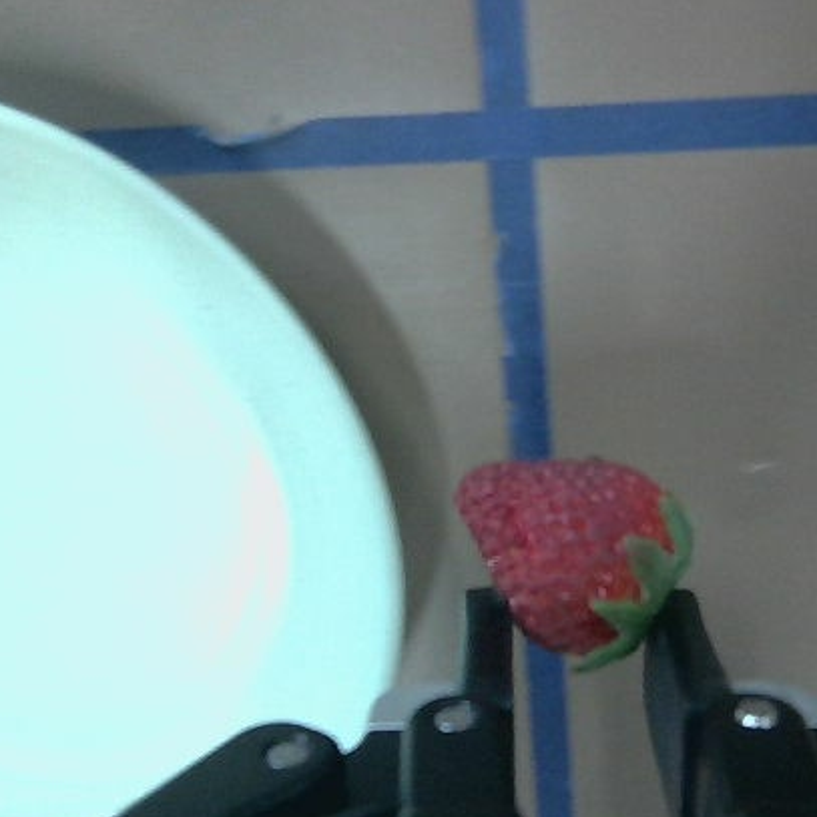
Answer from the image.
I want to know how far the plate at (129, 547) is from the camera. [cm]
About 22.0 cm.
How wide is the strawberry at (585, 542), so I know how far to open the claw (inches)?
About 1.4 in.
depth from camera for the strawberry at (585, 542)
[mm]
About 157 mm.
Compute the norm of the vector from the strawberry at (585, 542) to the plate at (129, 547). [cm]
About 12.0 cm.
